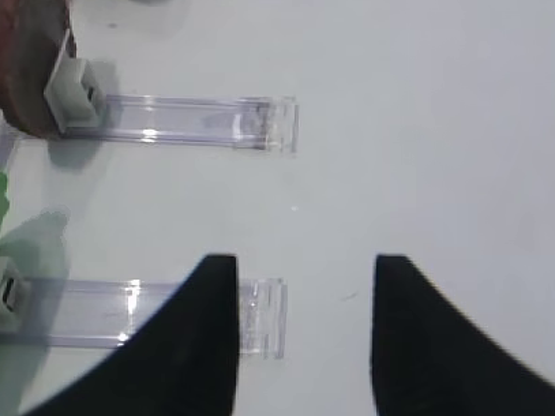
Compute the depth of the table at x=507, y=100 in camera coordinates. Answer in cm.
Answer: Approximately 42 cm.
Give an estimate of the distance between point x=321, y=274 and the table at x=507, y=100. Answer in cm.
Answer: Approximately 17 cm.
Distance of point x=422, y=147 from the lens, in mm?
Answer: Approximately 397 mm.
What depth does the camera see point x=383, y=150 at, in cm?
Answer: Approximately 40 cm.
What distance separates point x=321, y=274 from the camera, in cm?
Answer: Approximately 35 cm.
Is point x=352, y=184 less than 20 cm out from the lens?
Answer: No.
